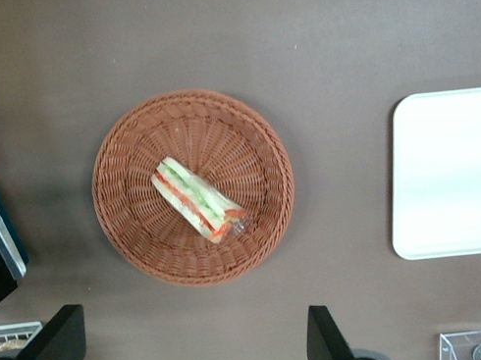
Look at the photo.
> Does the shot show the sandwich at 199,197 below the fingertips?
No.
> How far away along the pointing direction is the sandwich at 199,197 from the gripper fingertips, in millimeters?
The axial distance from the jaws to the sandwich at 199,197 is 351 millimeters.
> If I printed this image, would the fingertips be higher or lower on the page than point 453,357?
The fingertips are higher in the image.
